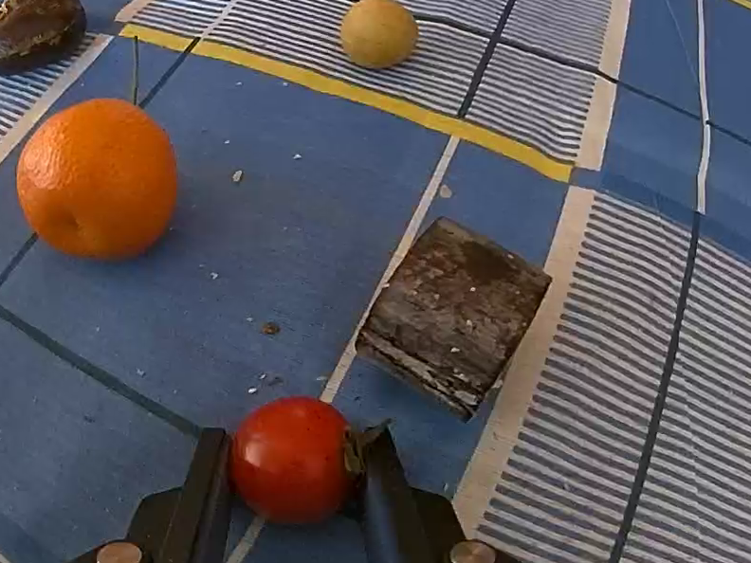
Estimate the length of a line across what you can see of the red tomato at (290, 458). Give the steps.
True span ≈ 2.5 cm
Opposite edges: (284, 397), (298, 523)
Span in the image = √((298 - 284)² + (523 - 397)²) = 127 px
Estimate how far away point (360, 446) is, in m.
0.110
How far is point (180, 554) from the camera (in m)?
0.079
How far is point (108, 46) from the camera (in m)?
0.190
